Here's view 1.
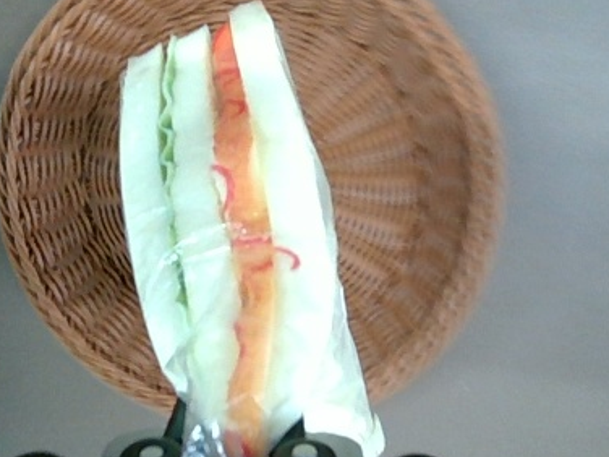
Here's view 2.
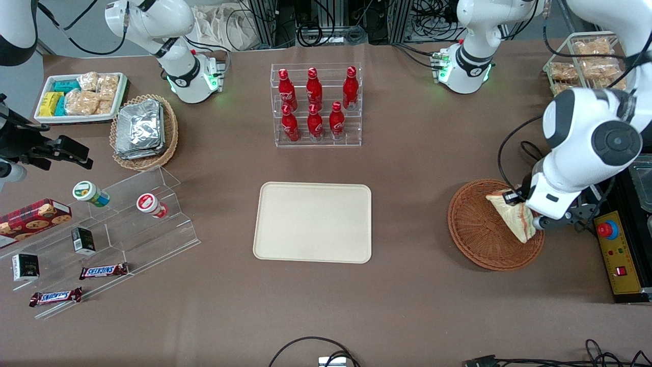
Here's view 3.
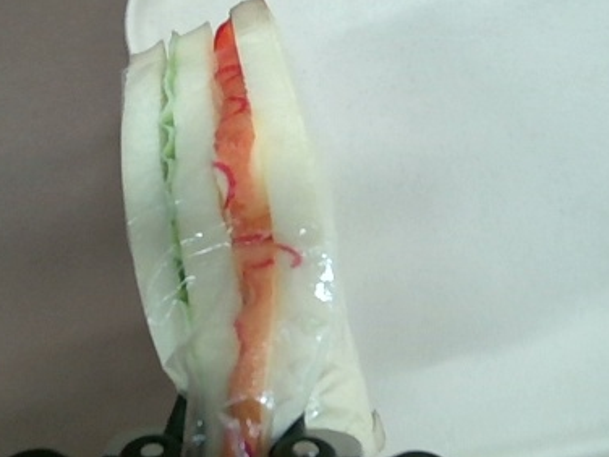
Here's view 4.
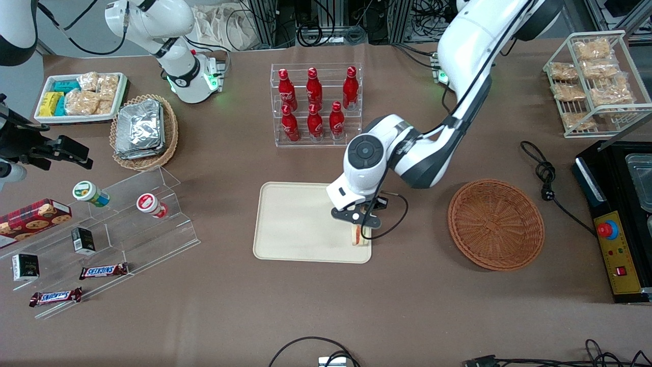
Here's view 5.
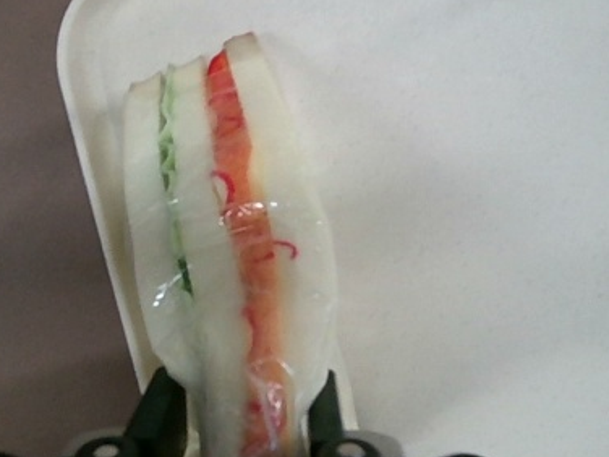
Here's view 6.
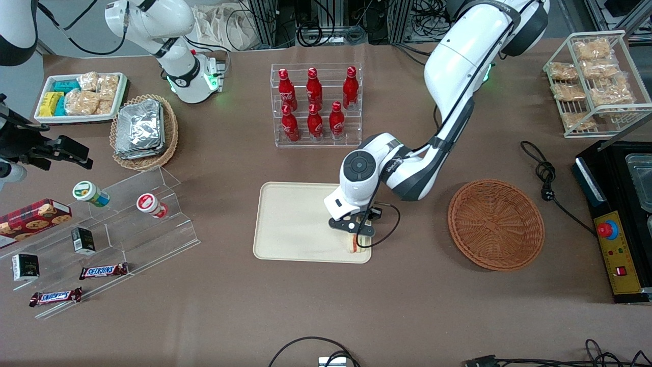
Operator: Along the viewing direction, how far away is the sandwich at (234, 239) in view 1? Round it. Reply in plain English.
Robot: 5 inches.
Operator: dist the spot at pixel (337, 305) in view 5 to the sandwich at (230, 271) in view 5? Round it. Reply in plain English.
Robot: My estimate is 4 inches.
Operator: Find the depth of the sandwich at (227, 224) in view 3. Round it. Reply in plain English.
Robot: About 5 inches from the camera.
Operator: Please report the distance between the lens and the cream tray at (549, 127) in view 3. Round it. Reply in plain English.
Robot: It's 10 inches away.
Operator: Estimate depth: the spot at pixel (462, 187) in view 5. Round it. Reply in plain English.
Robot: About 8 inches.
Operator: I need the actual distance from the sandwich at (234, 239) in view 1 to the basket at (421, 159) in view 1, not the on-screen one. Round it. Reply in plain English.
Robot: Close to 10 inches.
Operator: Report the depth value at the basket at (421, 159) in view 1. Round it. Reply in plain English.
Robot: Maybe 15 inches.
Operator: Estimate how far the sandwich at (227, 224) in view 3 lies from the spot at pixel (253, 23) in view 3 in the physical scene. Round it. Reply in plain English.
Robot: Roughly 2 inches in a straight line.
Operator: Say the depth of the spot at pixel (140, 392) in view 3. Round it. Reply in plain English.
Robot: Its depth is about 12 inches.
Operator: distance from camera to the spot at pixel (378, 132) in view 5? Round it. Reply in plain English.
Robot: It's about 8 inches away.
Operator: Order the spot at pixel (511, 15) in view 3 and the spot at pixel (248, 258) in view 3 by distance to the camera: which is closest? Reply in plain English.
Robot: The spot at pixel (248, 258) in view 3, I think.
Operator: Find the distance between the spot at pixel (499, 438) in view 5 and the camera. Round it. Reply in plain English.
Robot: Roughly 9 inches from the viewpoint.
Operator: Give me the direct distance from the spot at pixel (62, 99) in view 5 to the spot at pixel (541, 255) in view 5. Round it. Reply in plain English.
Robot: ~7 inches
